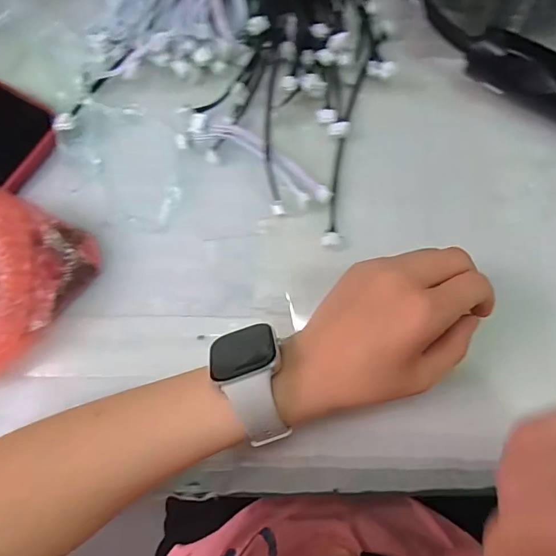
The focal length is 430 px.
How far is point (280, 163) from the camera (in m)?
0.31
